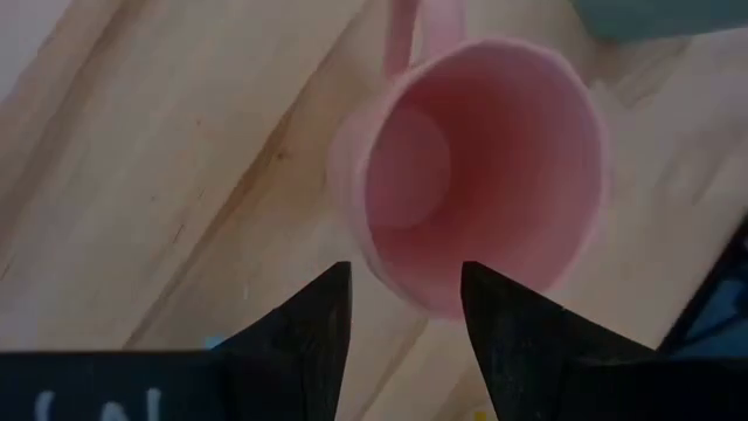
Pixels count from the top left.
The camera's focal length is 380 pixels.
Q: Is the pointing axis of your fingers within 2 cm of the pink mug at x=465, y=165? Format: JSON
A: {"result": false}
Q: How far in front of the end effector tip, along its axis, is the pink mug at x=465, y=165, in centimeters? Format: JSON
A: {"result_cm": 9.6}
